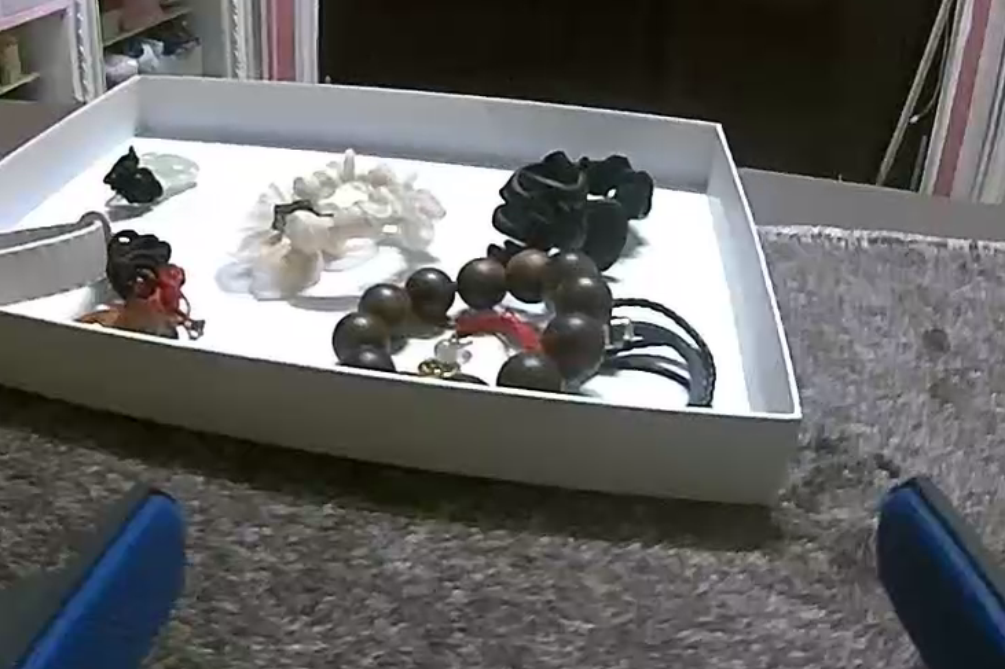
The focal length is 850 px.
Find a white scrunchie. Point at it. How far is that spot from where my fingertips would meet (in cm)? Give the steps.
Where the fingertips would meet: at (533, 473), depth ≈ 12.9 cm
White scrunchie: at (359, 213), depth ≈ 31.0 cm
Ahead = object depth - fingertip depth = 31.0 - 12.9 = 18.1 cm
Right of the fingertips ≈ -6.3 cm
Down from the fingertips ≈ -4.7 cm
Total distance = √(ahead² + right² + down²) = √(18.1² + (-6.3)² + (-4.7)²) = 19.7 cm
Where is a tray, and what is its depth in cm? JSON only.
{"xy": [260, 375], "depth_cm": 22.4}
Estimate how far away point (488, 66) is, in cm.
186.1
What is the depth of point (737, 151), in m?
1.866
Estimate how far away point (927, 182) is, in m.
1.797
